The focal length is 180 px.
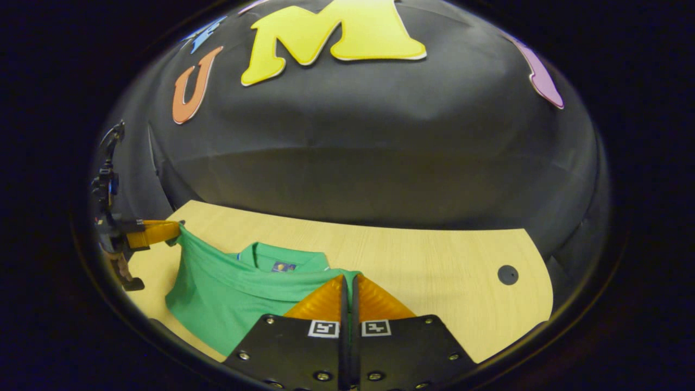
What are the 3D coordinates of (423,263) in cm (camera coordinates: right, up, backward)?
(12.9, -12.3, -25.7)

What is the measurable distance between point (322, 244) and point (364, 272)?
10.8cm

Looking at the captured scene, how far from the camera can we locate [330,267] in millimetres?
275

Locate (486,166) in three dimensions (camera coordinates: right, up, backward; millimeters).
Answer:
(244, 67, -227)

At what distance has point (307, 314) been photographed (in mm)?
75

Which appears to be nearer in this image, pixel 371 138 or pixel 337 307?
pixel 337 307

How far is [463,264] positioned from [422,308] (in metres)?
0.125

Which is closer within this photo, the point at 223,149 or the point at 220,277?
the point at 220,277

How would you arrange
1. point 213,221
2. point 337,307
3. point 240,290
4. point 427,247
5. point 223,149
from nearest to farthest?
point 337,307 < point 240,290 < point 427,247 < point 223,149 < point 213,221

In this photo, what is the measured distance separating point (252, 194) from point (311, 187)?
0.173 m

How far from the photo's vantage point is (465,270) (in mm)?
228

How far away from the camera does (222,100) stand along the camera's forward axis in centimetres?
25.3

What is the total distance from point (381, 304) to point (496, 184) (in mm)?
319

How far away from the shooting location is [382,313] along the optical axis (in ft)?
0.253

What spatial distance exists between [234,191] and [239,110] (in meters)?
0.243

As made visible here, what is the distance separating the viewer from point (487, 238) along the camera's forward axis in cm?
28.2

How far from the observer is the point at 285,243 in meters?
0.326

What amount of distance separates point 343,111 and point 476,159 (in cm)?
24.0

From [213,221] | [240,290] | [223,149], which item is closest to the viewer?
[240,290]

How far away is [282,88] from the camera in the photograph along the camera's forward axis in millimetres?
233

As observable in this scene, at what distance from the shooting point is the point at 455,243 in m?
0.288

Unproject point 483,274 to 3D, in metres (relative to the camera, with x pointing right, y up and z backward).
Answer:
(0.243, -0.151, -0.209)

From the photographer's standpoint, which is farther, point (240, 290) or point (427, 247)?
point (427, 247)
